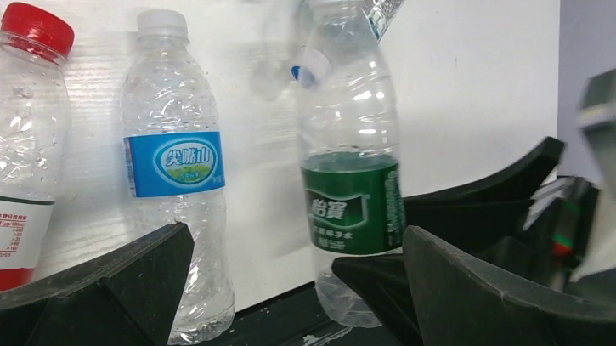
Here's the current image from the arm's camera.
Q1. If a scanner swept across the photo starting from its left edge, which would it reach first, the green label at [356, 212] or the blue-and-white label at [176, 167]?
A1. The blue-and-white label.

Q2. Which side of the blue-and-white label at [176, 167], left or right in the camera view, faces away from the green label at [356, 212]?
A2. Left.

